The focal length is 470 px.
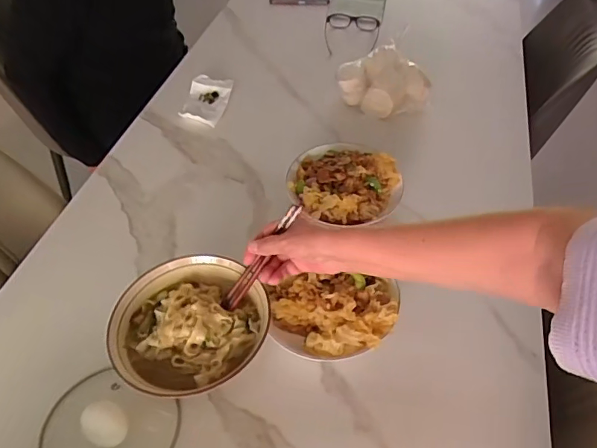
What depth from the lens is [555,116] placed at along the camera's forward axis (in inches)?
39.66

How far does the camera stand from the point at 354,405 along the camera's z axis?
596 mm

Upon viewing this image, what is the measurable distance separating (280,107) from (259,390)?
25.23 inches

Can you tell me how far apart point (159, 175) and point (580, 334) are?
2.425 ft

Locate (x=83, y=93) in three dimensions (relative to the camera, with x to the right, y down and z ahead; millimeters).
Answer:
(-535, -328, 1250)

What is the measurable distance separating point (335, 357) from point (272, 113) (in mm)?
614

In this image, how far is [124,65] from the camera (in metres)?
1.26

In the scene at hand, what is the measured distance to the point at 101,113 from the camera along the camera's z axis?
1.29 m

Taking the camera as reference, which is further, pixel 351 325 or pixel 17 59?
pixel 17 59

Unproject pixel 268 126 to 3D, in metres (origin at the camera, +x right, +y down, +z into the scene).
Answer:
(-0.064, -0.211, 1.040)

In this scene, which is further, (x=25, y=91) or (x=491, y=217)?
(x=25, y=91)

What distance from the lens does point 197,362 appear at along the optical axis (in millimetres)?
573

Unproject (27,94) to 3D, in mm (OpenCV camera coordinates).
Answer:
(-662, -318, 1237)

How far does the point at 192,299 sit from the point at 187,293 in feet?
0.04

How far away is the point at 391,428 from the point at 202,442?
234 mm

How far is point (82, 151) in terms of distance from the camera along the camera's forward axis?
4.455ft

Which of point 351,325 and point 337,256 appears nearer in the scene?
point 337,256

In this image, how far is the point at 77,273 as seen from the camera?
753 millimetres

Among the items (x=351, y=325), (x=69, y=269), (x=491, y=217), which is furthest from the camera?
(x=69, y=269)

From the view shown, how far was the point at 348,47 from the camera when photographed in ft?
3.98

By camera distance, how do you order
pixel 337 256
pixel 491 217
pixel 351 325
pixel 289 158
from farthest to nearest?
pixel 289 158, pixel 351 325, pixel 337 256, pixel 491 217

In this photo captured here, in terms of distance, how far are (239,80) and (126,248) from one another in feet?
1.56

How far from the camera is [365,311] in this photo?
2.096 ft
